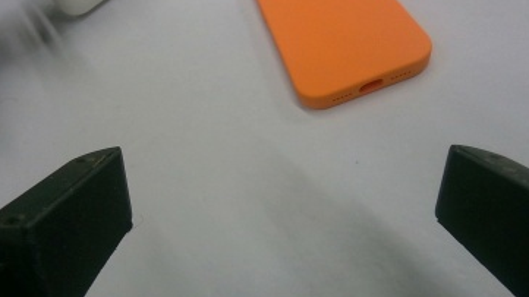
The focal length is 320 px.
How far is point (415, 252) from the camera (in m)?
0.123
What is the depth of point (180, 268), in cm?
14.9
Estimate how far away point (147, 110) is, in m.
0.214
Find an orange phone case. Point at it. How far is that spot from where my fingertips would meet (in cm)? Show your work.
Where the fingertips would meet: at (285, 188), depth ≈ 11.2 cm
Orange phone case: at (352, 41), depth ≈ 17.6 cm
Ahead = object depth − fingertip depth = 17.6 − 11.2 = 6.4 cm
Right of the fingertips ≈ 4.3 cm
Down from the fingertips ≈ -7.7 cm
Distance = √(ahead² + right² + down²) = √(6.4² + 4.3² + (-7.7)²) = 10.9 cm
